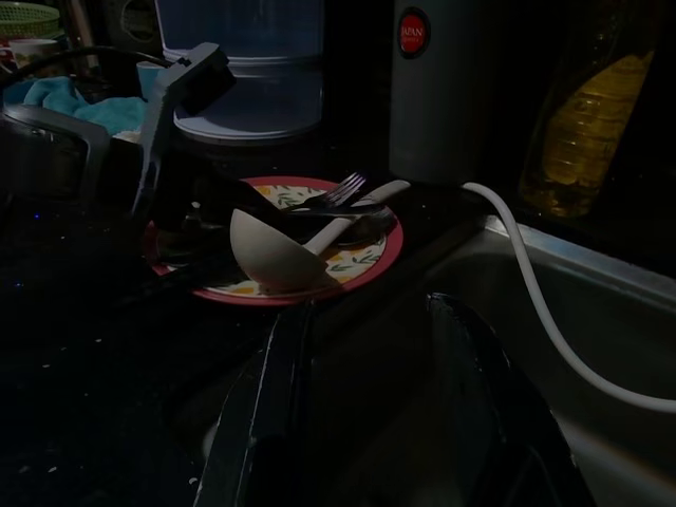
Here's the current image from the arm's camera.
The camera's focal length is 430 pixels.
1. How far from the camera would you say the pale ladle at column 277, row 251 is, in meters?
~0.271 meters
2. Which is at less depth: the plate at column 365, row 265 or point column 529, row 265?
the plate at column 365, row 265
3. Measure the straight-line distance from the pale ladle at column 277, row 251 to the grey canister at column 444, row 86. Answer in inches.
~10.9 inches
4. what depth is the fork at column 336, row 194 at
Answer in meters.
~0.398 meters
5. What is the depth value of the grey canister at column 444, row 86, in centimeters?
~43.7 centimeters
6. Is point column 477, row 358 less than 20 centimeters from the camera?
yep
